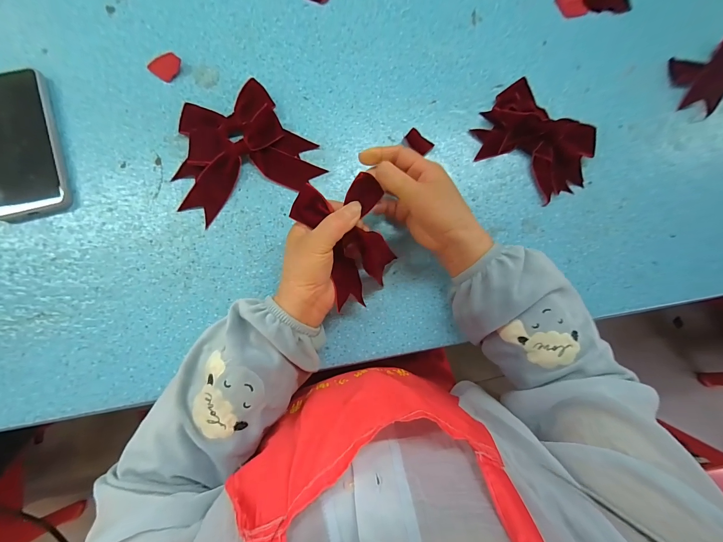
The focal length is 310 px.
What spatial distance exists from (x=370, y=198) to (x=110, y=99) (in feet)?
1.10

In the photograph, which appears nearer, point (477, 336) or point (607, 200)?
point (477, 336)

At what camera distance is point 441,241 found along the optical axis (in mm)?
306

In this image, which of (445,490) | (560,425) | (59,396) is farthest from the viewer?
(59,396)

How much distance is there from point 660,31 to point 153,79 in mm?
669

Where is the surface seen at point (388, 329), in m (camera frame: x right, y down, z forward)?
(0.031, 0.067, 0.357)

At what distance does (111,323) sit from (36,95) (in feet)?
0.88

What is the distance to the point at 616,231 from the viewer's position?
394mm

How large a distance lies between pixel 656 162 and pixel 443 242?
0.34m

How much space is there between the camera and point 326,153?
37.6cm

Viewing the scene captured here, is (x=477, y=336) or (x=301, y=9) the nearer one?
(x=477, y=336)

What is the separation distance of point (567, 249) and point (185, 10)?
1.822 feet

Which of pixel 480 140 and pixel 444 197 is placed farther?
pixel 480 140

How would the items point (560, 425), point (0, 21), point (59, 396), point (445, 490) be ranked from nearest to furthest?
point (445, 490), point (560, 425), point (59, 396), point (0, 21)

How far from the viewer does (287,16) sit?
0.39 m

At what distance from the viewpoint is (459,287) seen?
0.32 m

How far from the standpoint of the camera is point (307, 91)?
385 millimetres

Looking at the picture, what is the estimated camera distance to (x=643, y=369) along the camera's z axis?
1.17 metres

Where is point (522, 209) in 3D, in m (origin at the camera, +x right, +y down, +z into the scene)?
(0.200, -0.076, 0.386)

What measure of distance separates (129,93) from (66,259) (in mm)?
205

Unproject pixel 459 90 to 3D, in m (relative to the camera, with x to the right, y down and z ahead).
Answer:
(0.127, -0.232, 0.400)

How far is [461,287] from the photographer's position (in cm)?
31.4

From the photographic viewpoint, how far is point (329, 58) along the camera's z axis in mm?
391
